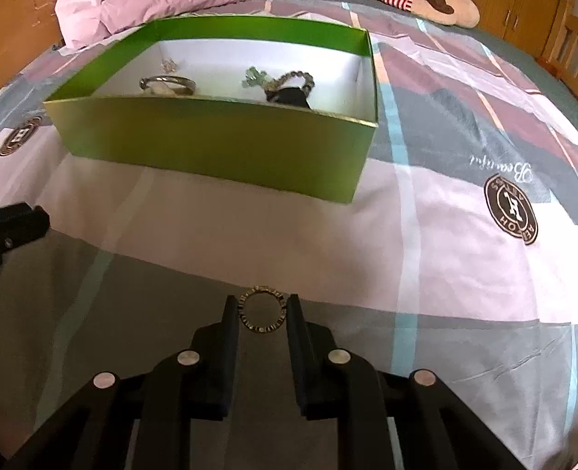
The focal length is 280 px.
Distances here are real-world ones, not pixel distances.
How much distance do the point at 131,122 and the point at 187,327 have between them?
0.487ft

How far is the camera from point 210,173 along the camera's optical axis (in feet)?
0.67

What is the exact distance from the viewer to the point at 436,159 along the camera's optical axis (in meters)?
0.24

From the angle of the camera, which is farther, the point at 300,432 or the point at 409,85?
the point at 409,85

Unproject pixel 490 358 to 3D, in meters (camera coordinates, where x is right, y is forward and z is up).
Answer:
(0.143, 0.146, -0.085)

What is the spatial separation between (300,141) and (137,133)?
122mm

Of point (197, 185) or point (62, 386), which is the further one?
point (197, 185)

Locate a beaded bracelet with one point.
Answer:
(292,80)

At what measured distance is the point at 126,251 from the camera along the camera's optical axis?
0.17m

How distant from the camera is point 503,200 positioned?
221mm

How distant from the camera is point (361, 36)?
0.25m

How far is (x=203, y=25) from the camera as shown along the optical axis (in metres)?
0.27

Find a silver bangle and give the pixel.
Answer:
[167, 84]

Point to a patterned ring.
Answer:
(262,310)

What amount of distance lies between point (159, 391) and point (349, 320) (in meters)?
0.12

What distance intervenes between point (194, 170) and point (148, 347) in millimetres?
134

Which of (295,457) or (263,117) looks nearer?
(295,457)

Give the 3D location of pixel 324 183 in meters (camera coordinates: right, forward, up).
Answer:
(0.025, 0.189, 0.035)

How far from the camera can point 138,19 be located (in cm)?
42.2

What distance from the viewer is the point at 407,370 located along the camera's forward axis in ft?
0.47

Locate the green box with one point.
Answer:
(222,148)
